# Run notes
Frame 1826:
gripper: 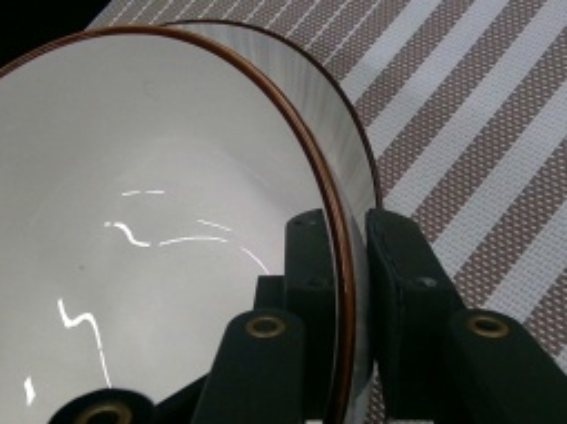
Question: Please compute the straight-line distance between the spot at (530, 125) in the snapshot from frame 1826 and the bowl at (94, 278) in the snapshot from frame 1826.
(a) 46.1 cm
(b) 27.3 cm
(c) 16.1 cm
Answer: c

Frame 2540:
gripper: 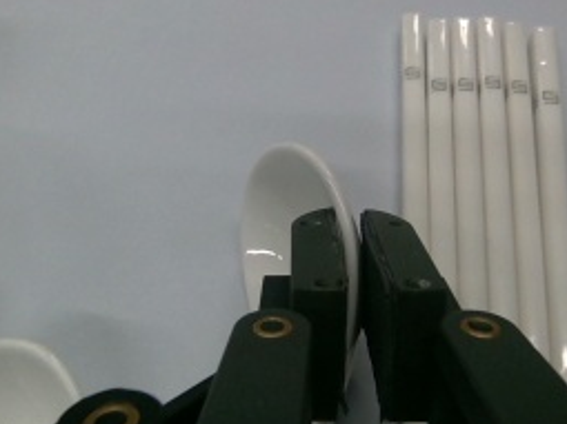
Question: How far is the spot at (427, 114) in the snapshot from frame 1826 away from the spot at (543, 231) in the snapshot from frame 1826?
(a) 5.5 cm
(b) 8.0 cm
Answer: a

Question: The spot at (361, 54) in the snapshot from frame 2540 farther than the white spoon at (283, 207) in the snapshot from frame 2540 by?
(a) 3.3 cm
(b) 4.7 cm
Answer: b

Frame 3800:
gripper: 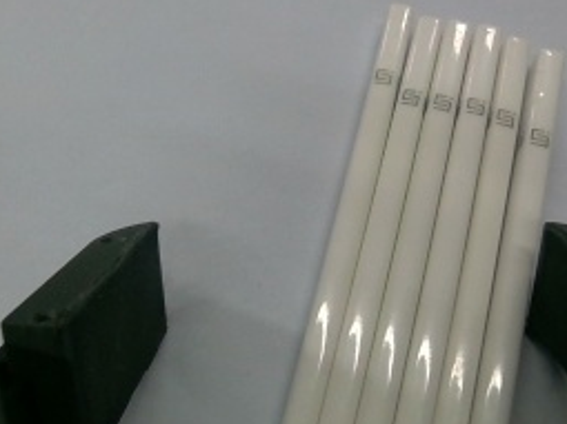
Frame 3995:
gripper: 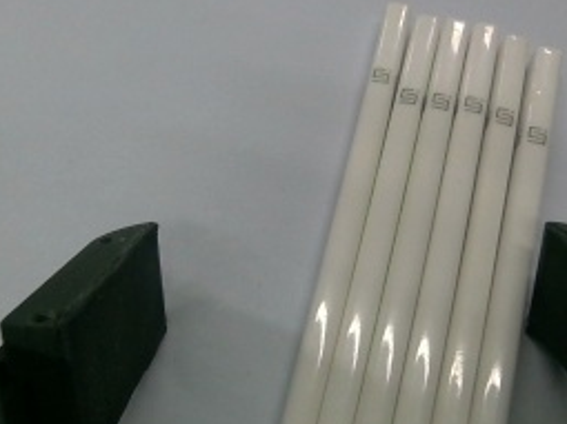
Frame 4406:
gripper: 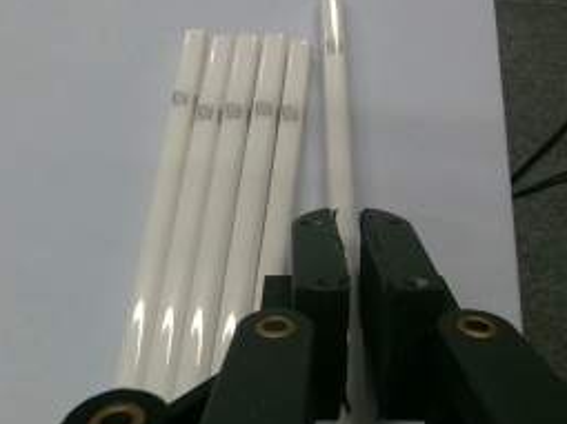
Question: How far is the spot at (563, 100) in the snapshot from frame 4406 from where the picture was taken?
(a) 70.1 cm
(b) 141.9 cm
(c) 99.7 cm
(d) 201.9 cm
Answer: c

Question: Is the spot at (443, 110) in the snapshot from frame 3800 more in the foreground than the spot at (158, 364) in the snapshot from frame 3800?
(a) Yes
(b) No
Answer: b

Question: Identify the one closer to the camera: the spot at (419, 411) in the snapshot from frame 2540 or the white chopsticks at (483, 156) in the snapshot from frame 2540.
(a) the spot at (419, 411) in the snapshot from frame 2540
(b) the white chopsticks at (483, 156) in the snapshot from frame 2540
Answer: a

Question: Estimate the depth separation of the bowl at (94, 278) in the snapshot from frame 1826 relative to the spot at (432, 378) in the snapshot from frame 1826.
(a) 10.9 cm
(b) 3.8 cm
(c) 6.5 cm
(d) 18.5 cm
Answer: a

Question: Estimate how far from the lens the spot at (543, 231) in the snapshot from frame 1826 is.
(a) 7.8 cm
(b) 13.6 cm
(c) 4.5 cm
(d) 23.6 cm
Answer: b

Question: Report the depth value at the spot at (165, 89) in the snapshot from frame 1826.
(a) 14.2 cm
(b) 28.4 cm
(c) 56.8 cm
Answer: a

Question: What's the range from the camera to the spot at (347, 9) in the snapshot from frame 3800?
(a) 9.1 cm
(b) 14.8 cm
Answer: b

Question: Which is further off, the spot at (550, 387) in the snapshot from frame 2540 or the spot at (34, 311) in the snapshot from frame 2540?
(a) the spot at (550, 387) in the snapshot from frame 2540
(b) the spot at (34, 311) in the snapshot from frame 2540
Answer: b

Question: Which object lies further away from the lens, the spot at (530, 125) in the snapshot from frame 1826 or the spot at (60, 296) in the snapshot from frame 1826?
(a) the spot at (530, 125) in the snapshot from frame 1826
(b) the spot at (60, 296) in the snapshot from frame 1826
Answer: b

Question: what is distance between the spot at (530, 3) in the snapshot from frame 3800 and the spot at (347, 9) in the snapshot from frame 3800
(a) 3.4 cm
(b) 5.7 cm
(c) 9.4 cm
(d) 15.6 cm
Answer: b

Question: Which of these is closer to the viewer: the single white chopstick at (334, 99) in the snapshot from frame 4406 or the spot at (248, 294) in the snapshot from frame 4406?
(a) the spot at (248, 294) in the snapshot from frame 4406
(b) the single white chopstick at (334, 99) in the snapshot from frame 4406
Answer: a

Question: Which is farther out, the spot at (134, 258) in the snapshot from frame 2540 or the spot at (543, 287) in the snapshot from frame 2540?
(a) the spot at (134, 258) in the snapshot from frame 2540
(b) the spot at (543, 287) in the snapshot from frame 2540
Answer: a

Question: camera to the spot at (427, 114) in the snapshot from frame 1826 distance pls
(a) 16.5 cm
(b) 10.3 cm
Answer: a

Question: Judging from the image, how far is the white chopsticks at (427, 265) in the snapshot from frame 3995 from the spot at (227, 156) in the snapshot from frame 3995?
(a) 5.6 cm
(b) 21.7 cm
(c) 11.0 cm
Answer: a

